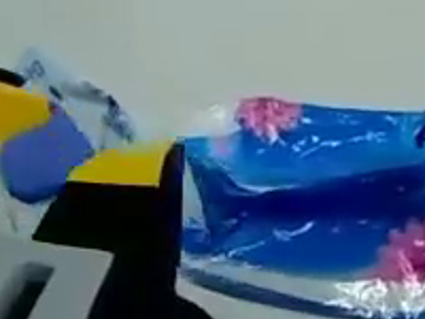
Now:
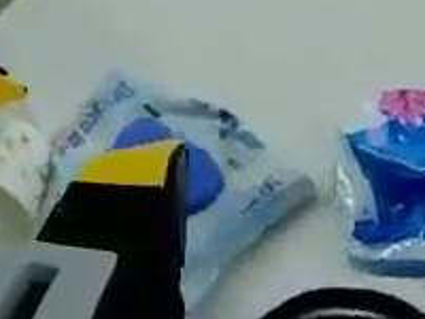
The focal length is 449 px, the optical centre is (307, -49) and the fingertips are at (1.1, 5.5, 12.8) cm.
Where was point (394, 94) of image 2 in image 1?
[253, 102]
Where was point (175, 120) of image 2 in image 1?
[75, 105]
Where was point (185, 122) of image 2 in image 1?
[83, 107]
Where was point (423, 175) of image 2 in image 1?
[256, 193]
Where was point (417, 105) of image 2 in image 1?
[276, 117]
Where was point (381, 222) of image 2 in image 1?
[210, 233]
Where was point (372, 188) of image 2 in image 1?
[202, 199]
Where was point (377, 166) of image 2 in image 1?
[207, 178]
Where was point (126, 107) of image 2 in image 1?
[36, 87]
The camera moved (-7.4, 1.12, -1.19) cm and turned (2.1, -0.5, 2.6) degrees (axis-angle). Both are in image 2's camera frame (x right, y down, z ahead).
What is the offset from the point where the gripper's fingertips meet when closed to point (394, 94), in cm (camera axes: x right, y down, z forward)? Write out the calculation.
Same point in image 1: (253, 102)
Lens distortion: small
Corrected for the turn = (253, 102) rotated by (-2.1, 0.5, -2.6) degrees = (264, 123)
Parallax in x = 264 − 394 = -130 px
Pixels from centre = 264 − 307 = -43 px
Depth = (focal length × move right − pixels from centre × move ahead) / parallax = (449 × (-7.4) − (-43) × (-1.19)) / (-130) = (-3322.6 − 51.17) / (-130) = -3373.77 / (-130) = 26.0 cm
Right of the camera ≈ 5.3 cm
Down from the camera ≈ 8.7 cm
Offset = (right, down, depth) − fingertips = (5.3, 8.7, 26.0) − (1.1, 5.5, 12.8) = (4.2, 3.2, 13.2) cm
If I closed now, would that point be between the fingertips? no
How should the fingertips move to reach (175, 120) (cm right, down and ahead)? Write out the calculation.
Same point in image 1: (75, 105)
Lens distortion: too large to triangulate
Depth ≈ 30.9 cm
Right of the camera ≈ -9.9 cm
Down from the camera ≈ 12.6 cm
Offset = (right, down, depth) − fingertips = (-9.9, 12.6, 30.9) − (1.1, 5.5, 12.8) = (-11.0, 7.1, 18.1) cm
If I closed now, would that point be between the fingertips? no
